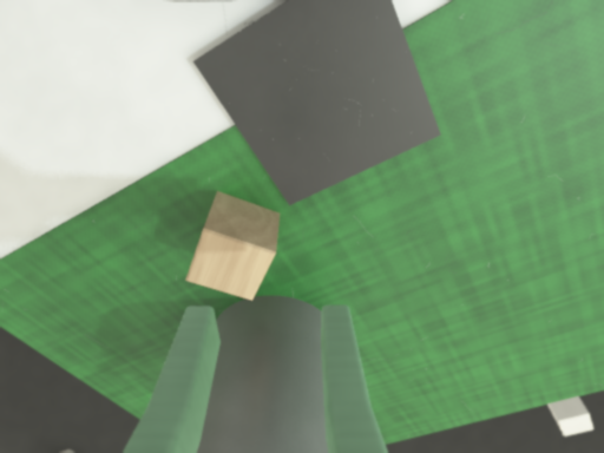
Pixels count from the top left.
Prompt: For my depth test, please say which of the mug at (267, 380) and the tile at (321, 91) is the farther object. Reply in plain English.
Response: The mug is the farther one.

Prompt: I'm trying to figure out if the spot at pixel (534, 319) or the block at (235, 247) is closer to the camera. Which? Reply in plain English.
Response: The closer one is the block at (235, 247).

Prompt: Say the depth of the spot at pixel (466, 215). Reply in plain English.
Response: That's 183 millimetres.

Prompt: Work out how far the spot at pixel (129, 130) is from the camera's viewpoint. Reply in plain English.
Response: It's about 162 millimetres away.

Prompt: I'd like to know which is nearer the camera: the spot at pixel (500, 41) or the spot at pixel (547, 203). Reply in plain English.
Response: Closer: the spot at pixel (500, 41)

